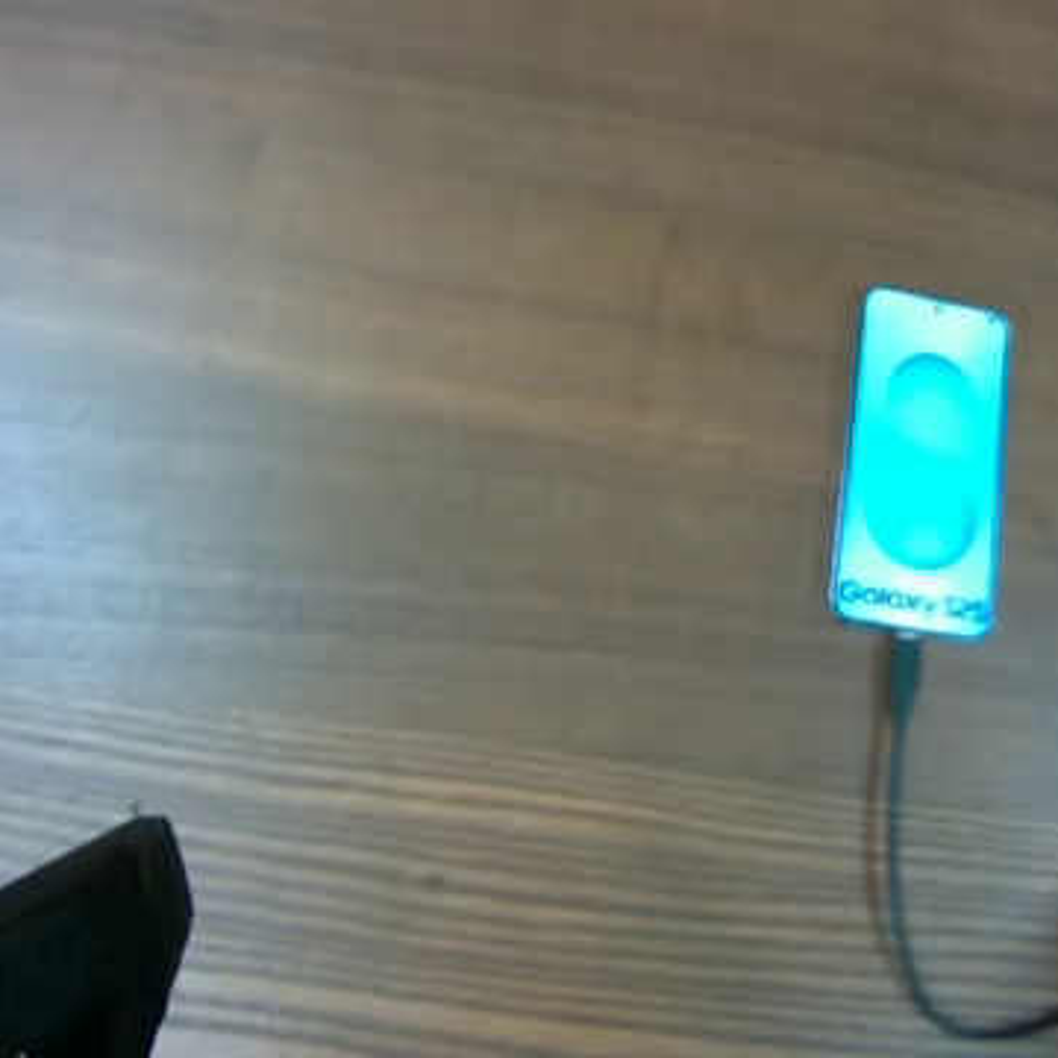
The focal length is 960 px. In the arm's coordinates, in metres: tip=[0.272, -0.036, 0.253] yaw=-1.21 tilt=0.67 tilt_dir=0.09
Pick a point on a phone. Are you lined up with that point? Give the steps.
Phone: at (921, 489)
Where the gripper would land if lowered vertically: (500, 753)
Gap right in the picture ≈ 0.168 m
Gap up in the picture ≈ 0.109 m
Picture right, in the arm's axes = (cos(yaw), sin(yaw)) = (cos(-1.21), sin(-1.21)) = (0.353, -0.936)
Picture up, in the arm's axes = (-sin(yaw), cos(yaw)) = (0.936, 0.353)
Move = gap right * picture right + gap up * picture up = 0.168 * (0.353, -0.936) + 0.109 * (0.936, 0.353) = (0.161, -0.119) m
Target = tip + move = (0.272, -0.036) + (0.161, -0.119) = (0.433, -0.155) m
Length of the move = sqrt(0.161^2 + (-0.119)^2) = 0.200 m
Lined up (within 0.02 m)? 0.200 >= 0.02, so no
